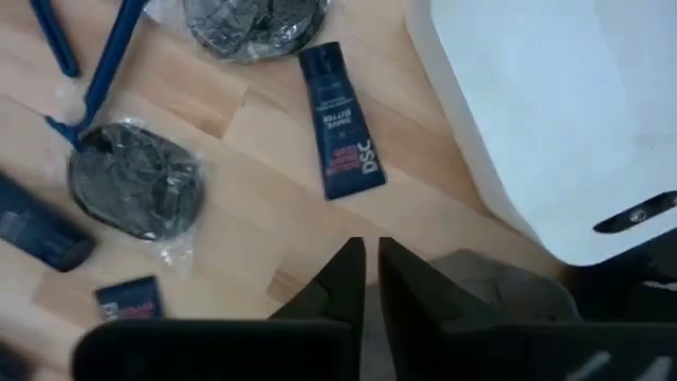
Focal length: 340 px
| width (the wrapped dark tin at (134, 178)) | 9.4 centimeters. |
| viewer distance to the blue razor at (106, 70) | 22.1 centimeters. |
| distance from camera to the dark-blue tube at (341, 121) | 23.9 centimeters. |
